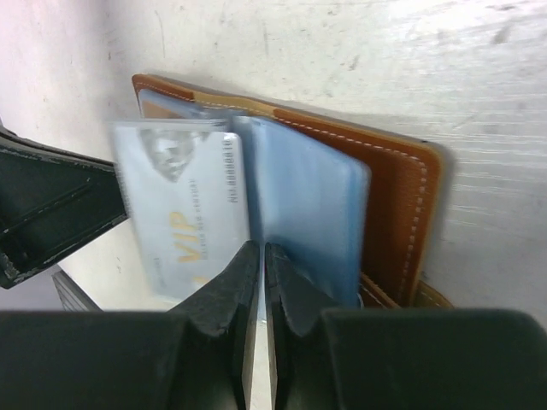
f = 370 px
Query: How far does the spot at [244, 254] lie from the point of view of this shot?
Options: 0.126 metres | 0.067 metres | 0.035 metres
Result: 0.126 metres
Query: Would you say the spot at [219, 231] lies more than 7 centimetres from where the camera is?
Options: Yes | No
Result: Yes
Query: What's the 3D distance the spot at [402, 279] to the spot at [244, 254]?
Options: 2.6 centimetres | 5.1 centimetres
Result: 5.1 centimetres
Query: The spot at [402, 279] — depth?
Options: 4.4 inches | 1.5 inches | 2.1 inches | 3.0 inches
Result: 4.4 inches
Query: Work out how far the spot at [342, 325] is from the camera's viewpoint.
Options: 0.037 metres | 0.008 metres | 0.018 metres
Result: 0.037 metres
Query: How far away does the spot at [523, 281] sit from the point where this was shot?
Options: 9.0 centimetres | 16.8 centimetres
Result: 9.0 centimetres
